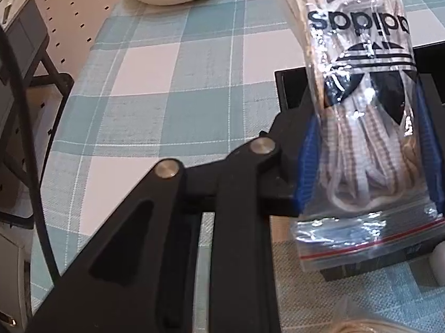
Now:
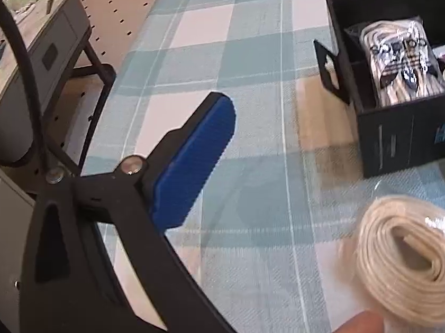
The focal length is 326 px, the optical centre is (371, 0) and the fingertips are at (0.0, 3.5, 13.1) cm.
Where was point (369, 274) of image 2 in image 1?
out of view
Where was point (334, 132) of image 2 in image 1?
[290, 227]
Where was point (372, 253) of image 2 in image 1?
out of view
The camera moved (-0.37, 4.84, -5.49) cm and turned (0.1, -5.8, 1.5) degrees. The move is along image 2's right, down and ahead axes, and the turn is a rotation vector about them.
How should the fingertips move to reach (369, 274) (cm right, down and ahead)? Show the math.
Same point in image 1: out of view, so can't triangulate
Depth by eye ≈ 12.2 cm
Right of the camera ≈ -0.1 cm
Down from the camera ≈ 14.0 cm
From the fingertips = (right, down, depth) - fingertips = (-0.1, 14.0, 12.2) - (0.0, 3.5, 13.1) = (-0.1, 10.5, -0.9) cm
Between the fingers? no
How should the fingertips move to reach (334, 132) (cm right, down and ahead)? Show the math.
Same point in image 1: (290, 227)
Lens distortion: too large to triangulate
Depth by eye ≈ 23.1 cm
Right of the camera ≈ -2.8 cm
Down from the camera ≈ 10.0 cm
From the fingertips = (right, down, depth) - fingertips = (-2.8, 10.0, 23.1) - (0.0, 3.5, 13.1) = (-2.8, 6.5, 10.0) cm
Between the fingers? no
